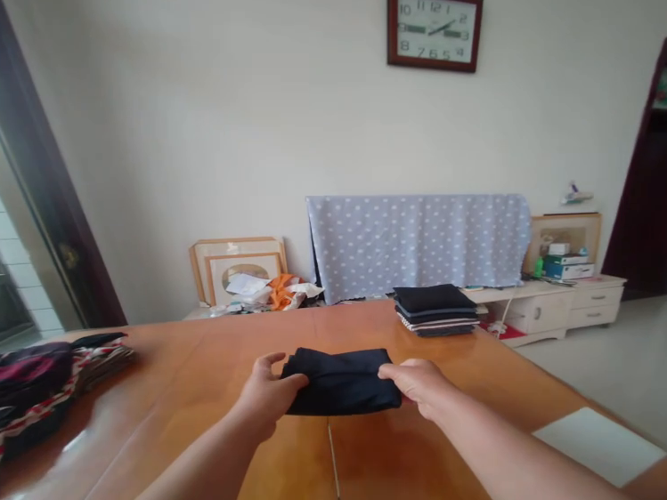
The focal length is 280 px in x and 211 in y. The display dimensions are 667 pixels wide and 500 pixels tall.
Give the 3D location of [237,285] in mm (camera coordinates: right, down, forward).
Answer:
(-522, 269, 1659)

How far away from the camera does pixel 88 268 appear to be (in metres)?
1.464

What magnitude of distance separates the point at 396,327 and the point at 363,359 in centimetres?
34.7

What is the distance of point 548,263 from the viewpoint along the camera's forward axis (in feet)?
6.185

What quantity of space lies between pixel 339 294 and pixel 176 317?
94.9 centimetres

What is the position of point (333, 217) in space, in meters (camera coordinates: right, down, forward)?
(0.010, -0.208, 1.447)

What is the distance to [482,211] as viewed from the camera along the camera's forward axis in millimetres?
1603

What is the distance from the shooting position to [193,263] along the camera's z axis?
172.1 cm

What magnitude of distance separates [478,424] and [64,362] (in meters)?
0.779

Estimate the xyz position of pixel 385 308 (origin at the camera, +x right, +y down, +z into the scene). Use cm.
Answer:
(17.5, 25.7, 89.9)

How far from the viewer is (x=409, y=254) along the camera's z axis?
60.86 inches

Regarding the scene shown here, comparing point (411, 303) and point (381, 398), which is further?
point (411, 303)

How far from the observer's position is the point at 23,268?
1.520 meters

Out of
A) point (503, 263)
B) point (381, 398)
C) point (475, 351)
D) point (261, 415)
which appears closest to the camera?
point (261, 415)

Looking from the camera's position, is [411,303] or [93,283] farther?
[93,283]

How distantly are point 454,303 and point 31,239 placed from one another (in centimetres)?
174.2

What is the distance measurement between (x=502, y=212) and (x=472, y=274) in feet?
1.724

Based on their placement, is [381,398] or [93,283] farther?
[93,283]

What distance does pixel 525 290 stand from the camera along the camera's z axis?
164.6cm

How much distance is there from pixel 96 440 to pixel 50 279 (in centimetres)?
133.9

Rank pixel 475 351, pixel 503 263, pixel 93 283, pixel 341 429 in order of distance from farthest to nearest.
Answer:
pixel 503 263 → pixel 93 283 → pixel 475 351 → pixel 341 429

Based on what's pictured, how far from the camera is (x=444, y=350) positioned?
0.609 meters

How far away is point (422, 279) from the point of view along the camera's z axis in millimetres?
1624
